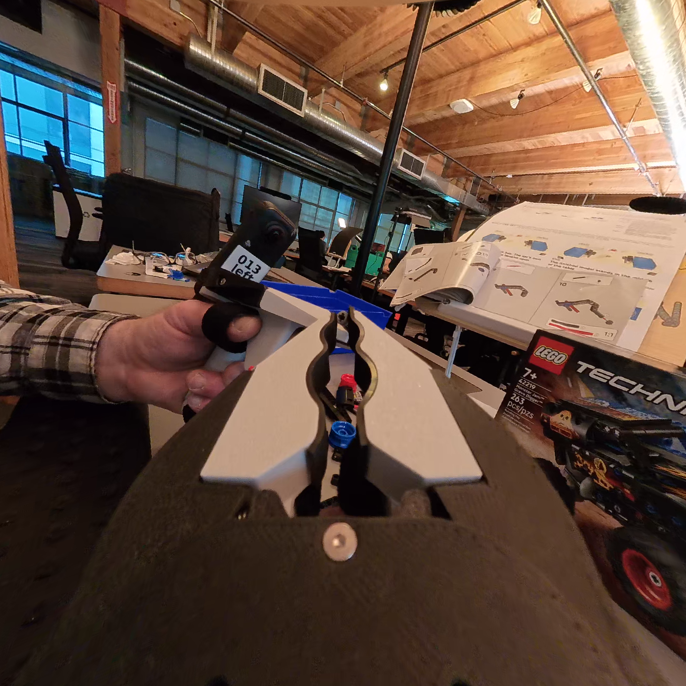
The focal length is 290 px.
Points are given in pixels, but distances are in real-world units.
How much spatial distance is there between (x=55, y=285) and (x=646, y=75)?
16.696ft

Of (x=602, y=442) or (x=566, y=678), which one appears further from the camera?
(x=602, y=442)

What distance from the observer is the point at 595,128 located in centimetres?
362.0

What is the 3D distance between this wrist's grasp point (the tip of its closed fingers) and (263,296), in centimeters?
6.4

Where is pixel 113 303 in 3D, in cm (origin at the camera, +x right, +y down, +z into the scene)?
(-46.5, -8.1, 58.3)

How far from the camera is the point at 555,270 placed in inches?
17.23

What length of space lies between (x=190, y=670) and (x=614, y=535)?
33.9cm

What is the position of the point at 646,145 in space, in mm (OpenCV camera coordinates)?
(4243, -2751, 4019)

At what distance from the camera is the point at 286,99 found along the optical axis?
404.1cm

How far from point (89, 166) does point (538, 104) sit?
6.995 meters

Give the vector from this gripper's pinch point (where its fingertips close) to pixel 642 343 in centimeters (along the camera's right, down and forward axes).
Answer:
(35.4, 1.5, 18.8)

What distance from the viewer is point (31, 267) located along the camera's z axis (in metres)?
2.879

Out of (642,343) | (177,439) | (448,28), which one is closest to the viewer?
(177,439)

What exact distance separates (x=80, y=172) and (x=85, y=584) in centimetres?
678.5

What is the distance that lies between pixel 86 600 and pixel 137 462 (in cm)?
23.4

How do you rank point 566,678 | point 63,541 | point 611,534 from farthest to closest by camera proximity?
point 611,534 → point 63,541 → point 566,678

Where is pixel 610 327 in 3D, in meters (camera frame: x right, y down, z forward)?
(0.325, -0.019, 0.349)

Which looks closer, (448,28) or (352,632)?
(352,632)

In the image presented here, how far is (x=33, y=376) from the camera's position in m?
0.243

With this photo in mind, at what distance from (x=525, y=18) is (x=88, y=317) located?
4587 mm

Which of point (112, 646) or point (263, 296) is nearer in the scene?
point (112, 646)

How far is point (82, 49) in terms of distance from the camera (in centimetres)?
412.2

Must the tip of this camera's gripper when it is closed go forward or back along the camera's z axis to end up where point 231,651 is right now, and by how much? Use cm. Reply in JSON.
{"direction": "back", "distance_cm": 11.4}

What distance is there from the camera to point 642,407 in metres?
0.228

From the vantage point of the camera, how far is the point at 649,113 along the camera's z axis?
3263 mm

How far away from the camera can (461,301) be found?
1.464 feet

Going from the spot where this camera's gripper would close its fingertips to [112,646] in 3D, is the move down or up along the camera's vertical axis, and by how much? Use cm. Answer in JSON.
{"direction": "down", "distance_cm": 5.6}
